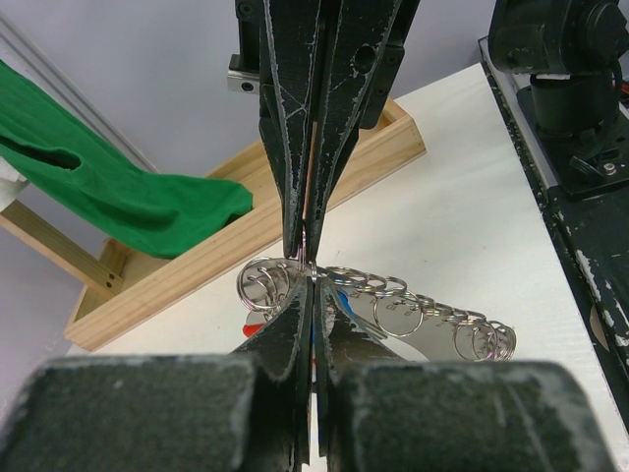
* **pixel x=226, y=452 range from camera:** 0.035 meters
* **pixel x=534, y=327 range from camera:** 0.274 meters
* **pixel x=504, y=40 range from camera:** 0.317 meters
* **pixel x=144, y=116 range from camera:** 0.780 meters
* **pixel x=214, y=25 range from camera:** 0.640 meters
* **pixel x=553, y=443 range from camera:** 0.029 meters
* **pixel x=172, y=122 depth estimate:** 0.782 meters
